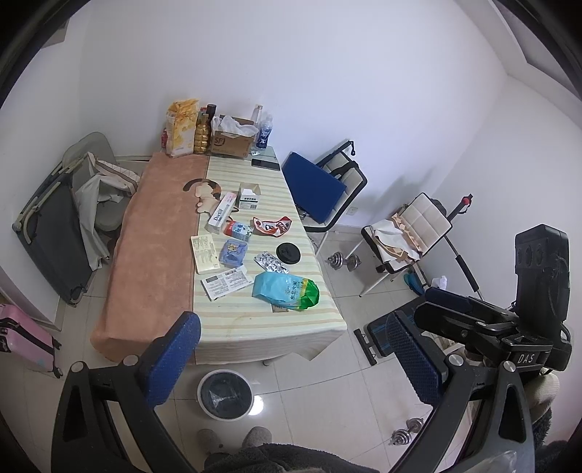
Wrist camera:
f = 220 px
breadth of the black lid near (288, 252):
9 centimetres
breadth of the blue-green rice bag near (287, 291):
10 centimetres
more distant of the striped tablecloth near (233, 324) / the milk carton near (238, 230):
the milk carton
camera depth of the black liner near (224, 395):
95 centimetres
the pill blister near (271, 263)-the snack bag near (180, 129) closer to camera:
the pill blister
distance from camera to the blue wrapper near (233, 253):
71 centimetres
